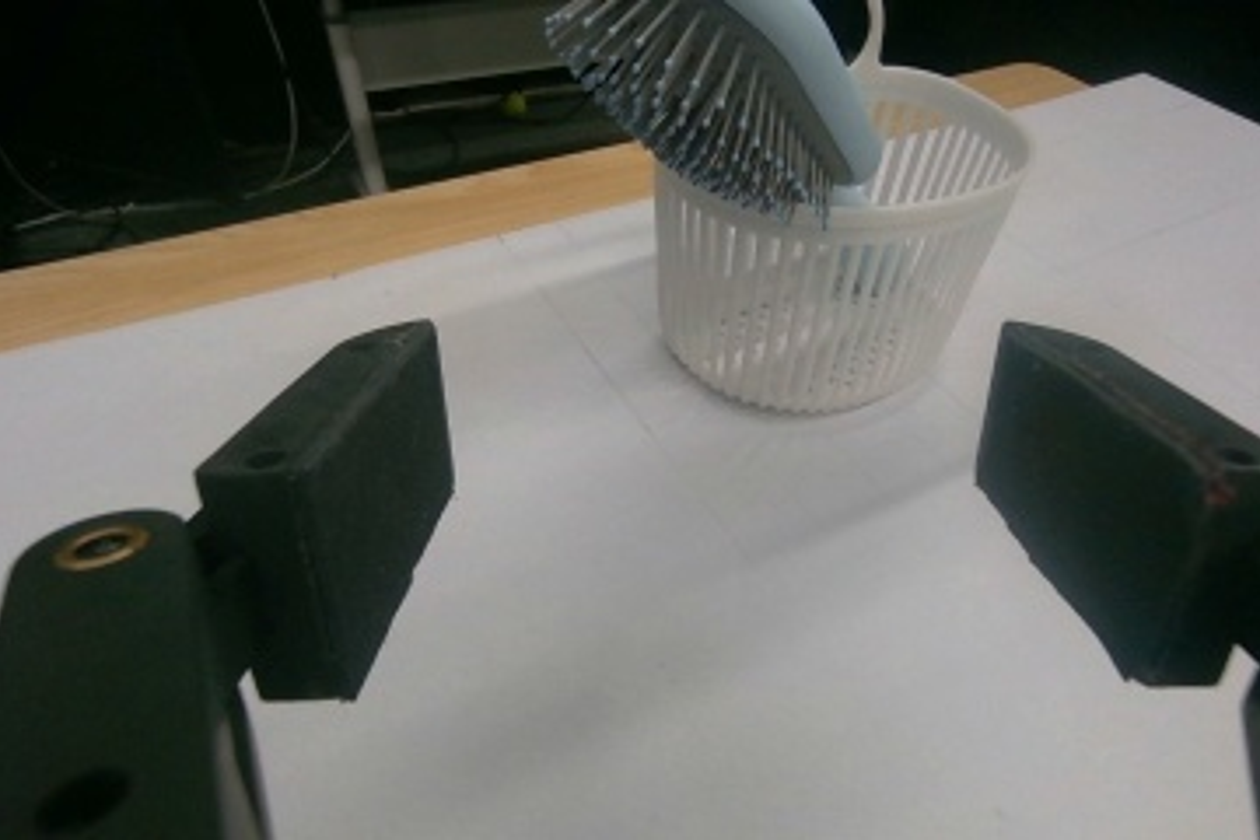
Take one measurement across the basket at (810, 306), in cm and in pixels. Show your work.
True span ≈ 15.7 cm
Edge pixels: (680, 356), (1001, 108)
Span in the image = sqrt((1001 - 680)^2 + (356 - 108)^2) = 406 px
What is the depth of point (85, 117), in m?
1.354
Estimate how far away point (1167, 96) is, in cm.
58.3
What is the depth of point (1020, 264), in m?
0.393
